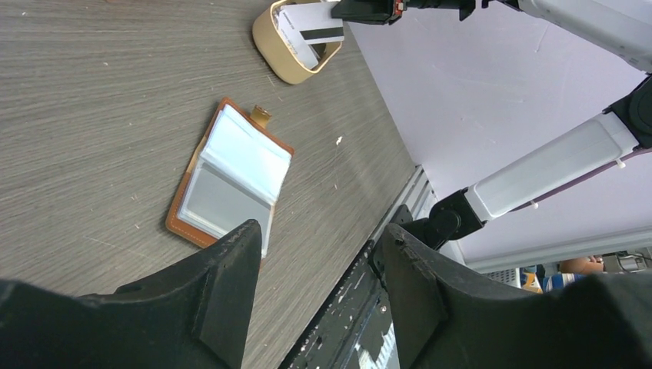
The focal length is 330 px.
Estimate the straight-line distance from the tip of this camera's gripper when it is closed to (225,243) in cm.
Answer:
5.0

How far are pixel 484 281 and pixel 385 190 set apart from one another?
1.777ft

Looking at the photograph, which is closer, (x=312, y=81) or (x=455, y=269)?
(x=455, y=269)

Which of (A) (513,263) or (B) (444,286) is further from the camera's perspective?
(A) (513,263)

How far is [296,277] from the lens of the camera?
36.3 cm

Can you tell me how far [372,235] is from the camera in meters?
0.532

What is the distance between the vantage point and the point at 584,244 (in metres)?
0.706

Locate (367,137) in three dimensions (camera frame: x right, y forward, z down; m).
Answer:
(0.078, 0.625, -0.093)

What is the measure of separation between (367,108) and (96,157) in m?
0.517

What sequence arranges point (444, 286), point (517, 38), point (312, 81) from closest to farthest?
point (444, 286), point (312, 81), point (517, 38)

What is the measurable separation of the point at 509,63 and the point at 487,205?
1.203 ft

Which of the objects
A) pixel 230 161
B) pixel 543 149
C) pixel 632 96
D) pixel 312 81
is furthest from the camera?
pixel 312 81

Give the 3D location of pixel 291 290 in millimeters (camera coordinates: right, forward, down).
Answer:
(-36, 351, 110)

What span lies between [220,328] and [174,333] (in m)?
0.028

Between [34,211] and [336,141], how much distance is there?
38.8 cm

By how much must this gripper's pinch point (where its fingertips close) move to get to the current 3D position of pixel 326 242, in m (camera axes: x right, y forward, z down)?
(0.003, 0.275, 0.053)

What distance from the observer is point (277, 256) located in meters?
0.351

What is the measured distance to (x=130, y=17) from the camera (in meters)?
0.299

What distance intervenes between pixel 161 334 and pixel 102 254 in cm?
20.7

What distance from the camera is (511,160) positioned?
725 millimetres

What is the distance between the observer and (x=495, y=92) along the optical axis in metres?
0.687

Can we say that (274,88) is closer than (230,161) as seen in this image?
No

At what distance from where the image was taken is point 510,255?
2.608ft

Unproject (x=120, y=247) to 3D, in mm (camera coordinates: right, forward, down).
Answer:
(-146, 234, 43)

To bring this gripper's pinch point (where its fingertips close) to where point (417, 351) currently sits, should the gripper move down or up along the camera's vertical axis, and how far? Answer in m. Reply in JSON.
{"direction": "down", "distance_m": 0.027}

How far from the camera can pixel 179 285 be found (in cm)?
7.4

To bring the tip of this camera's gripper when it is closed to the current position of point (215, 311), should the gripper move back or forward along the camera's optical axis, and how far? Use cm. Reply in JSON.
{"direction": "back", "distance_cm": 6.4}
